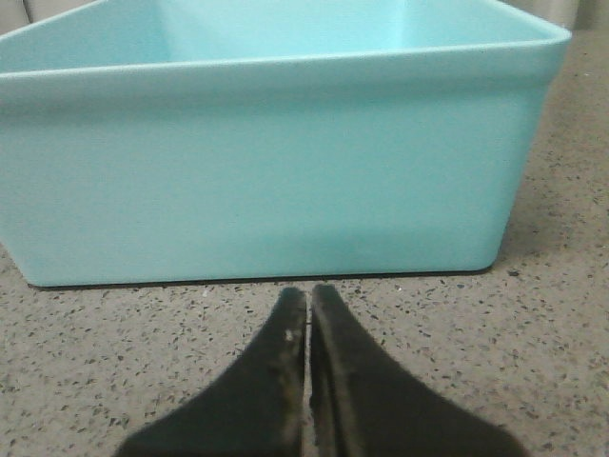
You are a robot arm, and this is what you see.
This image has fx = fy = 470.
Find how much the blue box @ (277, 162) is above or below the end effector axis, per the wrist camera.
1.0 inches up.
How far should the hand move laterally to line up with the blue box @ (277, 162)?
Just about 0.4 inches to the left.
How much farther forward along the gripper's pointing direction is the blue box @ (277, 162) than the fingertips?
The blue box @ (277, 162): 3.0 inches.
